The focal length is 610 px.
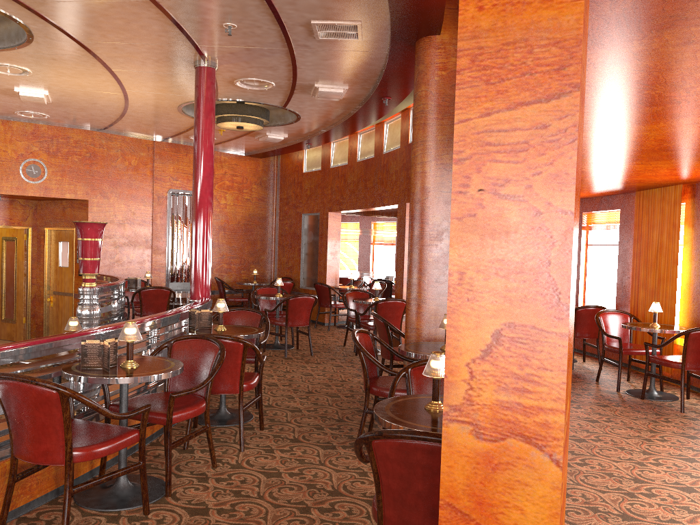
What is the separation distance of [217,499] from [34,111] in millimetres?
7308

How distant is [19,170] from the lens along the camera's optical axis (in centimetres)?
916

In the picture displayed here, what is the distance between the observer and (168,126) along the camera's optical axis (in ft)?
30.9

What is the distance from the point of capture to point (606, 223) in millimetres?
8449

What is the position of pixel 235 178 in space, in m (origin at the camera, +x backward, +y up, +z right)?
(-11.74, 1.80, -2.22)

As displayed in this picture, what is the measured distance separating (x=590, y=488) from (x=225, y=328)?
291 cm

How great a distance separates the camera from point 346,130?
354 inches

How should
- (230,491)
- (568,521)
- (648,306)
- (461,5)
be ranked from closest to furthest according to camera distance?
(461,5), (568,521), (230,491), (648,306)

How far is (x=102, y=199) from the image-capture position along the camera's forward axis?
986 centimetres

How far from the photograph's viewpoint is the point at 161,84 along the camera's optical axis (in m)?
6.89

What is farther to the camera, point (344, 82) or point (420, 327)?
point (344, 82)

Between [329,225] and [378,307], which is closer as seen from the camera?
[378,307]

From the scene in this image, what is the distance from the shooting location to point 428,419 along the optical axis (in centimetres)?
251

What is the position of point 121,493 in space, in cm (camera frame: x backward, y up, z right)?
(-334, -123, -126)

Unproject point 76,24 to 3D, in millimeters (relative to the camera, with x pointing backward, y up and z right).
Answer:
(-5052, 2056, -2276)

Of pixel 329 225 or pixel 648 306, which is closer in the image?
pixel 648 306

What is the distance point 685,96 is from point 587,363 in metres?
5.55

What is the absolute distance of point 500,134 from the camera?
4.39ft

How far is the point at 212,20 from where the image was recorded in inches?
192

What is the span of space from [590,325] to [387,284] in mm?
4876

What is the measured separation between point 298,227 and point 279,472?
8.31 m

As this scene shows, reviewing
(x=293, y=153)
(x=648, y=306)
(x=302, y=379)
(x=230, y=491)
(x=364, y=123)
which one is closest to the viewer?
(x=230, y=491)

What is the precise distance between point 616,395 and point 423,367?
3729mm
